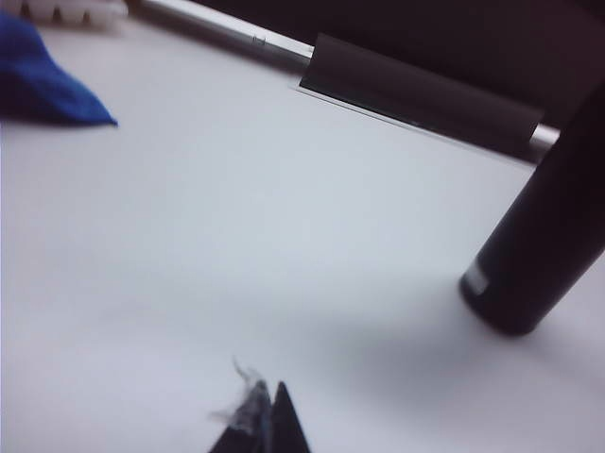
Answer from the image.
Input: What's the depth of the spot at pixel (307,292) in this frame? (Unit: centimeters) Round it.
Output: about 30 cm
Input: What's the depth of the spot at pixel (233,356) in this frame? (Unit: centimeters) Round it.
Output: about 24 cm
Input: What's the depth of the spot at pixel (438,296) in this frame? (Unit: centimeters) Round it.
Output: about 33 cm
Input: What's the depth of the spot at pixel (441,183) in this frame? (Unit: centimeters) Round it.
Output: about 49 cm
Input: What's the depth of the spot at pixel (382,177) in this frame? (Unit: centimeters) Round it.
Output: about 46 cm
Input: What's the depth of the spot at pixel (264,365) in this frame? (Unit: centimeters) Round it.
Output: about 24 cm
